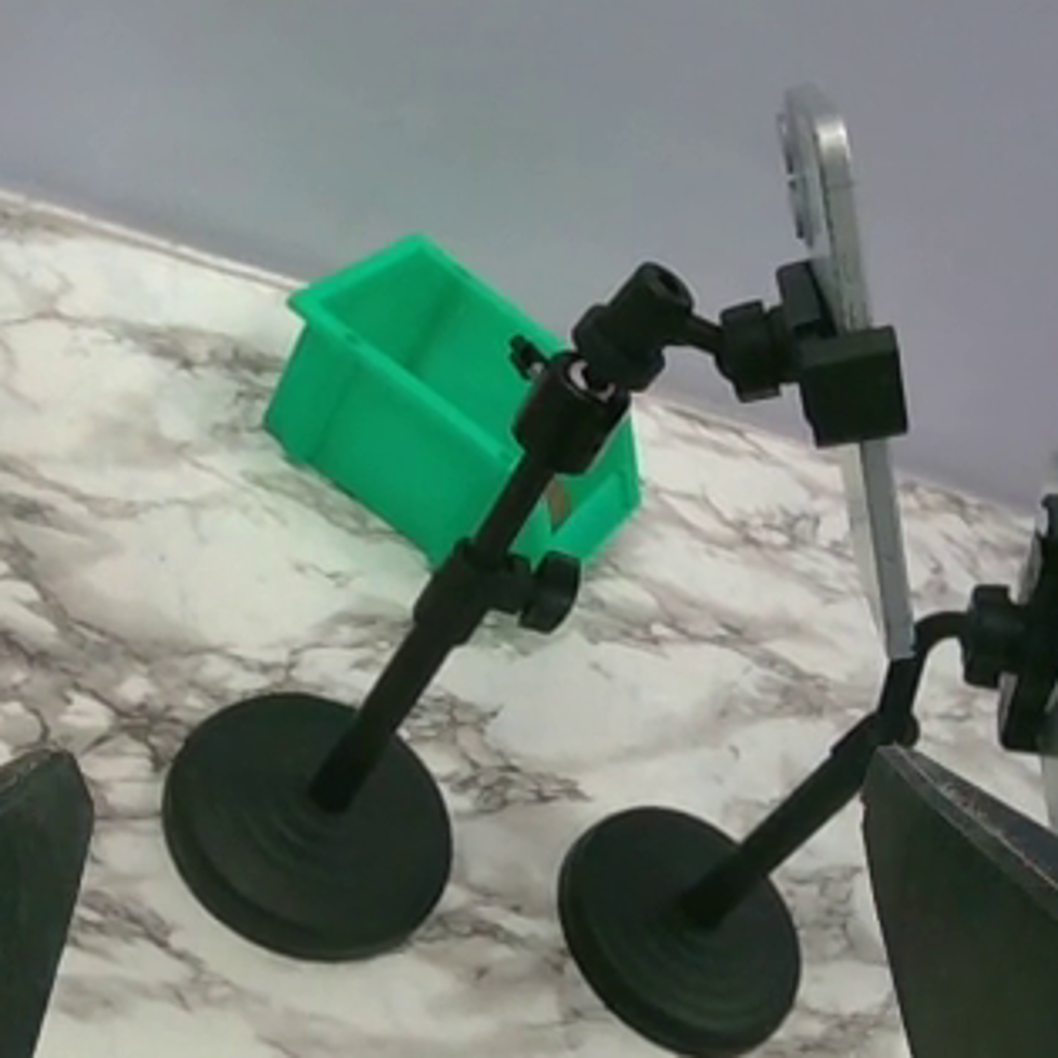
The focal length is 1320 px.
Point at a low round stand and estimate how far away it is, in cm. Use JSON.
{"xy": [327, 885], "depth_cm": 47.3}
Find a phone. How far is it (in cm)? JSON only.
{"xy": [811, 129], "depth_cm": 30.2}
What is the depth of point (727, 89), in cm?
72.2
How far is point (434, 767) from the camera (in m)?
0.558
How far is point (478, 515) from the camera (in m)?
0.615
